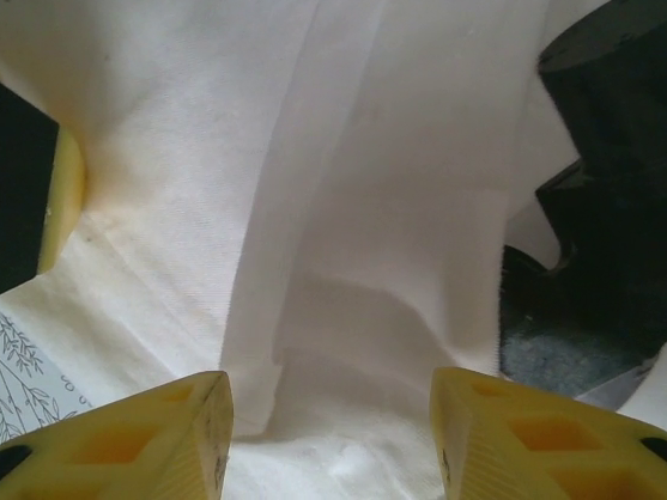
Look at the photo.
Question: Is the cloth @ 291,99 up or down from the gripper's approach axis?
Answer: Go up.

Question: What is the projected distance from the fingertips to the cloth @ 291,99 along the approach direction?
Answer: Roughly 4.8 cm ahead of the tips.

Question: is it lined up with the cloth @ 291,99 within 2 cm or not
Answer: no

